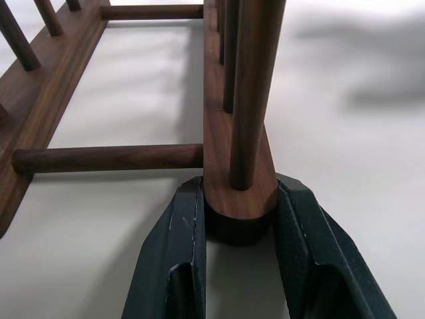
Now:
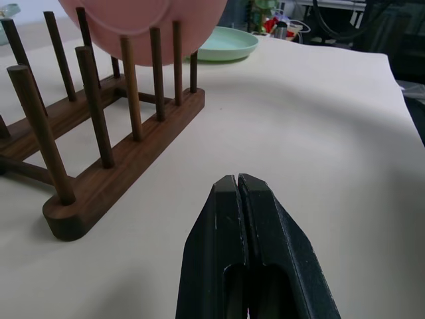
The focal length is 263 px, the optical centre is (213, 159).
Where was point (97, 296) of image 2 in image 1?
[118, 246]
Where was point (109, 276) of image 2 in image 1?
[135, 221]
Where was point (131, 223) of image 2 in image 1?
hidden
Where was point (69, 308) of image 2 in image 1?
[82, 255]
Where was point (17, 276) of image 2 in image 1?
[26, 205]
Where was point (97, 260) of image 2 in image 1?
[123, 197]
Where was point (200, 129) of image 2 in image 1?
hidden
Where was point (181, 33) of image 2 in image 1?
out of view
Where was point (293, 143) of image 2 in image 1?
[401, 68]
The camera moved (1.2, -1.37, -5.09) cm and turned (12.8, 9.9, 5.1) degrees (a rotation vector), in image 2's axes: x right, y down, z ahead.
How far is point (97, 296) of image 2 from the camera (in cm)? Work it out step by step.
Same point in image 1: (118, 246)
Lens distortion: small
Without the rotation = (118, 246) rotated by (-12.8, -9.9, -5.1) degrees = (60, 342)
Shift in y = 342 - 296 = 46 px
Pixels from centre = 342 - 159 = 183 px
Depth = (focal length · move down - pixels from centre · move ahead) / shift = (263 · (-1.37) - 183 · (-5.09)) / 46 = (-360.31 - (-931.47)) / 46 = 571.16 / 46 = 12.4 cm
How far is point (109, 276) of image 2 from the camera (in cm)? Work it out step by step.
Same point in image 1: (135, 221)
Lens distortion: small
Without the rotation = (135, 221) rotated by (-12.8, -9.9, -5.1) degrees = (82, 305)
Shift in y = 305 - 276 = 29 px
Pixels from centre = 305 - 159 = 146 px
Depth = (focal length · move down - pixels from centre · move ahead) / shift = (263 · (-1.37) - 146 · (-5.09)) / 29 = (-360.31 - (-743.14)) / 29 = 382.83 / 29 = 13.2 cm
